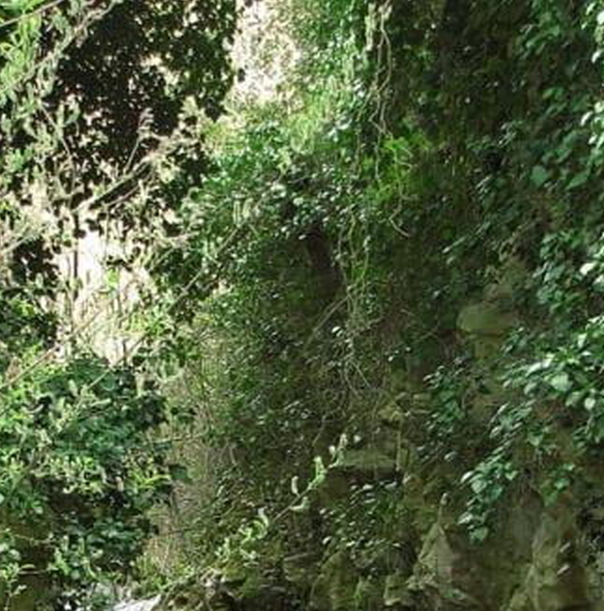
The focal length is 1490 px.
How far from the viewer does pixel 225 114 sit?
41.9 feet

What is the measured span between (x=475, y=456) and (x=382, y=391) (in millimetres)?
1821

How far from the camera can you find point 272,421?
13.1 m

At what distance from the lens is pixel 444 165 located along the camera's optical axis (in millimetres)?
10485

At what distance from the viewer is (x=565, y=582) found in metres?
9.28

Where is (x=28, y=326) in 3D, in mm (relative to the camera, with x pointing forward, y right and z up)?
(8786, -1615, -121)

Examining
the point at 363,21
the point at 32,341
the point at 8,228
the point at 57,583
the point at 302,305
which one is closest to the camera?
the point at 8,228

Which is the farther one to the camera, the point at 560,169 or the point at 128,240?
the point at 128,240

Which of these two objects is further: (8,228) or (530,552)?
(530,552)

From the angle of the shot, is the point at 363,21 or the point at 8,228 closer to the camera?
the point at 8,228

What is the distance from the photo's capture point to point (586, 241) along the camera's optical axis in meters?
8.07

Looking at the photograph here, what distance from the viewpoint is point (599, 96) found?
845cm

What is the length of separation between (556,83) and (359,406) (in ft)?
13.1

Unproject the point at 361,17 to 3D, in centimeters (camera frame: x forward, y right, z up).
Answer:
(1119, 45, 218)

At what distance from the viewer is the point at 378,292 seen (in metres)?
11.4

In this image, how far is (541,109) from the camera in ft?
30.3

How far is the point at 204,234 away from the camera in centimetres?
1041

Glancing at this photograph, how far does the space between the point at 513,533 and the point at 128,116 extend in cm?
461

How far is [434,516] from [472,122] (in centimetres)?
319

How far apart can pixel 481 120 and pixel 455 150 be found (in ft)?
1.05

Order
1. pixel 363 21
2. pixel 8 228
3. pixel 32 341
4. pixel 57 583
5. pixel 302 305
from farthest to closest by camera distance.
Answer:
pixel 302 305
pixel 363 21
pixel 57 583
pixel 32 341
pixel 8 228

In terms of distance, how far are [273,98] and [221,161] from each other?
12.7 ft

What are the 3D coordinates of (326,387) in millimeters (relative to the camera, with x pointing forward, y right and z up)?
(12687, 207, -699)
